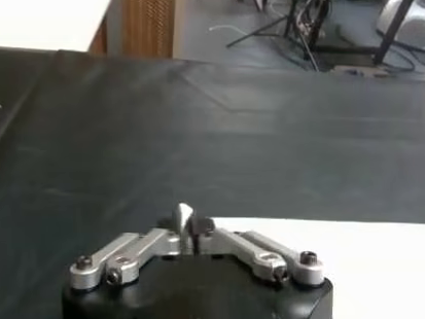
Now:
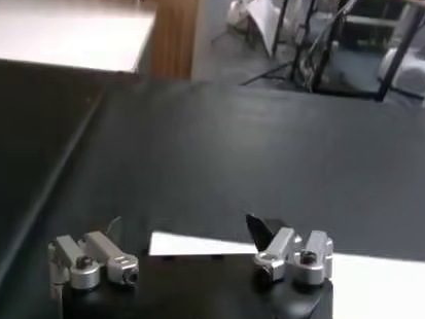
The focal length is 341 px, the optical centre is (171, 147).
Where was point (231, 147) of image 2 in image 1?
[242, 186]
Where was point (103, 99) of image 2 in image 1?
[28, 99]
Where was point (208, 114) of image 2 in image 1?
[199, 119]
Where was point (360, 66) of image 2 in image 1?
[357, 17]
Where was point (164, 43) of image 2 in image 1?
[137, 0]
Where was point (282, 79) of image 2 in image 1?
[275, 36]
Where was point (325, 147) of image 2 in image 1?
[395, 173]
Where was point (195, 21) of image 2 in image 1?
out of view
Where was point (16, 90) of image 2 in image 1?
out of view
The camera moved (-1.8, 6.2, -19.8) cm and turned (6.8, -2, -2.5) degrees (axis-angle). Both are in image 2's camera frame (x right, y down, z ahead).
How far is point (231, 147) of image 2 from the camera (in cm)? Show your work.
Match in image 1: (242, 186)
Lens distortion: small
Without the rotation = (242, 186) rotated by (-6.8, 2, 2.5) degrees = (253, 232)
Parallax in y = 232 − 147 = 85 px
Pixels from centre = 232 − 147 = 85 px
Depth = (focal length × move down − pixels from centre × move ahead) / parallax = (341 × 6.2 − 85 × (-19.8)) / 85 = (2114.2 − (-1683)) / 85 = 3797.2 / 85 = 44.7 cm
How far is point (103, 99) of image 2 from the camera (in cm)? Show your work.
Match in image 1: (28, 99)
Lens distortion: small
Without the rotation = (28, 99) rotated by (-6.8, 2, 2.5) degrees = (45, 134)
Parallax in x = 45 − 103 = -58 px
Pixels from centre = 45 − 171 = -126 px
Depth = (focal length × move right − pixels from centre × move ahead) / parallax = (341 × (-1.8) − (-126) × (-19.8)) / (-58) = (-613.8 − 2494.8) / (-58) = -3108.6 / (-58) = 53.6 cm
